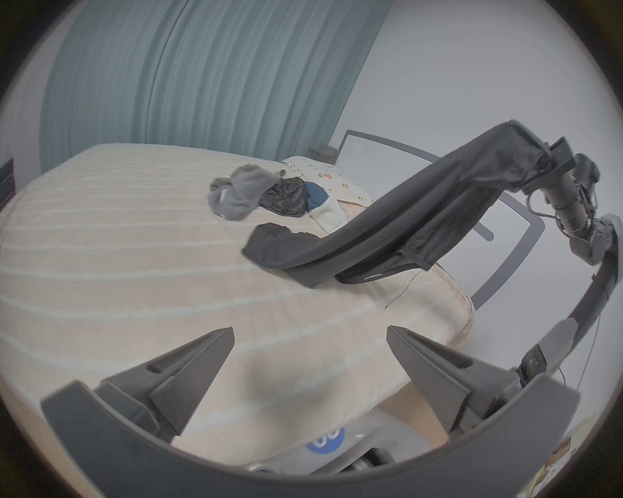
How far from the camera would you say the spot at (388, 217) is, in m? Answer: about 0.208 meters
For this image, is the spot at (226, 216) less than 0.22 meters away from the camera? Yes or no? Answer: no
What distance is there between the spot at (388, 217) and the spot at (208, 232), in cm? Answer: about 36.7 centimeters
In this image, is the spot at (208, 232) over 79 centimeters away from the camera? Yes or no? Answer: no
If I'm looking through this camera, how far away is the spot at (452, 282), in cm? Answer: about 57.6 centimeters
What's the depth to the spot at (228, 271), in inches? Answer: about 11.5 inches
